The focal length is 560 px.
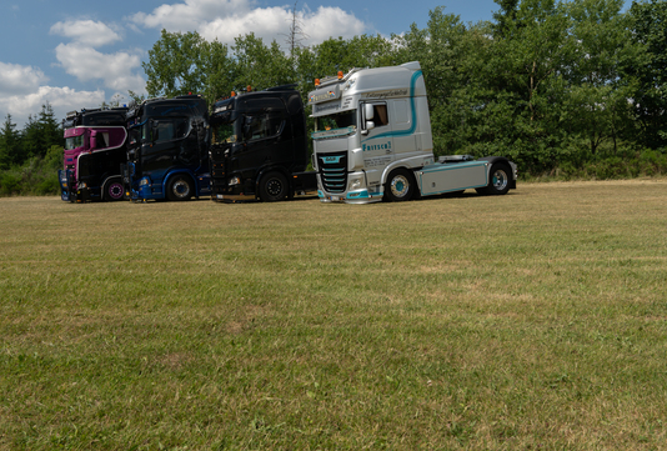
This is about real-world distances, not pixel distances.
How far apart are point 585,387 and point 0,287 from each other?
5214 millimetres

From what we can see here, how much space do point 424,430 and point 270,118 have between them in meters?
16.3

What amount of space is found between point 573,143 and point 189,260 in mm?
28001

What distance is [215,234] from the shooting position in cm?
952

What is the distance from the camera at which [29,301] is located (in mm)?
4891

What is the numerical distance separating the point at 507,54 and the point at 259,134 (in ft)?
63.9

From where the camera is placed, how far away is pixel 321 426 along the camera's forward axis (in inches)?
100

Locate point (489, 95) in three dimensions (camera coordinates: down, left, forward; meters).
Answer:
(-7.46, -8.91, 31.98)

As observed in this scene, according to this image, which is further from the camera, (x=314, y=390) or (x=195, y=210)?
(x=195, y=210)

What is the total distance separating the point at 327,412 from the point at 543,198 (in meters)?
14.2

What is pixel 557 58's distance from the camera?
3197cm

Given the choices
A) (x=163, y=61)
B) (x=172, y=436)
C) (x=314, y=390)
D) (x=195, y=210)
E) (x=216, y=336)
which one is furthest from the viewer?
(x=163, y=61)

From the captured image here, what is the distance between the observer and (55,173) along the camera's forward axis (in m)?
31.4

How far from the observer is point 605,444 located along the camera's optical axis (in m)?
2.40

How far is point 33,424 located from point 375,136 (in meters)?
13.8

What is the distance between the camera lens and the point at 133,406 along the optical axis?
2751mm

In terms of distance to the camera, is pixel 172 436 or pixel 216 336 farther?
pixel 216 336

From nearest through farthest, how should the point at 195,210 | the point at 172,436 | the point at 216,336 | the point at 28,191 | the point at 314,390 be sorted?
1. the point at 172,436
2. the point at 314,390
3. the point at 216,336
4. the point at 195,210
5. the point at 28,191

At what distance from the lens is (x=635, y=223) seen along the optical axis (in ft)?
30.0

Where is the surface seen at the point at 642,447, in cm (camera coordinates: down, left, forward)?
(92, -128, 237)

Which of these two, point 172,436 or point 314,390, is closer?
point 172,436

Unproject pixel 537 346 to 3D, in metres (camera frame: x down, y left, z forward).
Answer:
(0.74, -1.25, 3.48)

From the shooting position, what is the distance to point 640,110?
34.8 m
